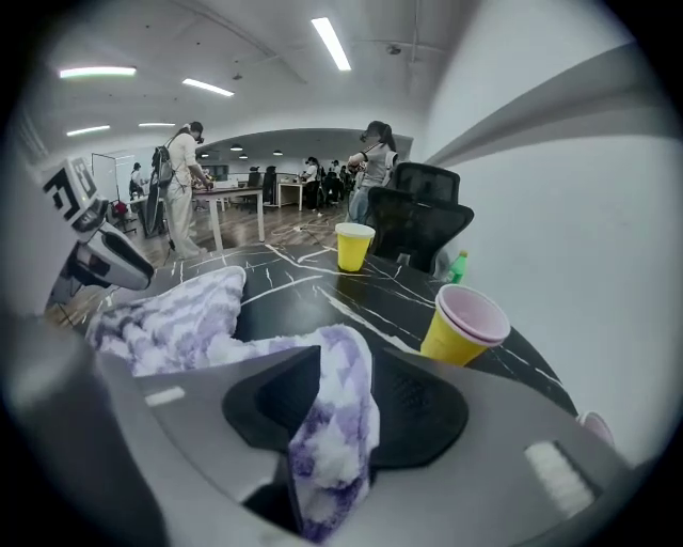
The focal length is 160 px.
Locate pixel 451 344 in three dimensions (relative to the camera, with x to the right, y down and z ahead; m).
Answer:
(0.093, 0.068, 0.118)

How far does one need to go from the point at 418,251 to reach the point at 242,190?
1906 millimetres

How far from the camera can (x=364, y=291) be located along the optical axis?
0.270 meters

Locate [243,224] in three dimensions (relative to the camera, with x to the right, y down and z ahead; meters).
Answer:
(-1.947, -0.805, 2.706)

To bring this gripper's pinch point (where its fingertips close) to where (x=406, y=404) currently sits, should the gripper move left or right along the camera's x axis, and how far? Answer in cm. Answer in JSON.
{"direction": "right", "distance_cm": 3.9}

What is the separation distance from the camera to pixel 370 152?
120.4 centimetres

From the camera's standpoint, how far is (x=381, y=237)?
36.79 inches

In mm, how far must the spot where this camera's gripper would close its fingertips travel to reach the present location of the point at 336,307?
122

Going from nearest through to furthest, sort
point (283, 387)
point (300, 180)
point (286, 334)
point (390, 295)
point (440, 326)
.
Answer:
point (283, 387) < point (440, 326) < point (286, 334) < point (390, 295) < point (300, 180)

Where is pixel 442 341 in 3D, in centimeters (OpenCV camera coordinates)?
(8.9, 6.8, 12.7)

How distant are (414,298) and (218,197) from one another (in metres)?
1.910

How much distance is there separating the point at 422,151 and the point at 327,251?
3.356 metres

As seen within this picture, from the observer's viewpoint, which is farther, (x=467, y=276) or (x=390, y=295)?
(x=467, y=276)

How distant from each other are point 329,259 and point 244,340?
23.5cm

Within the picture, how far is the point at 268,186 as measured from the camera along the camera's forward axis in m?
3.411

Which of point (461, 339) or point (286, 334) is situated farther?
point (286, 334)

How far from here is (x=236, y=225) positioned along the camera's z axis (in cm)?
263.3

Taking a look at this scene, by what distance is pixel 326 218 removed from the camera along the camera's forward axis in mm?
3771

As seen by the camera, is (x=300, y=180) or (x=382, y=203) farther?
(x=300, y=180)

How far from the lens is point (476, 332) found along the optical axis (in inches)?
3.94

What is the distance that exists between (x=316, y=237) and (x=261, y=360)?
2.594 m

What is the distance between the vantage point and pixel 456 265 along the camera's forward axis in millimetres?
540

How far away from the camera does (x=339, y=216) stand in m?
4.137

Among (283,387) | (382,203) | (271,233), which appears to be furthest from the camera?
(271,233)

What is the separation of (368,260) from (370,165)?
128.4cm

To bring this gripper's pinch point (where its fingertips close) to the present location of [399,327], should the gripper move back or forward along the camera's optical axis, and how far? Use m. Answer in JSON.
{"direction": "forward", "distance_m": 0.100}

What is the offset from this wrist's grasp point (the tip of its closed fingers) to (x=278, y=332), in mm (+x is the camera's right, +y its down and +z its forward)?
(-74, 26, 70)
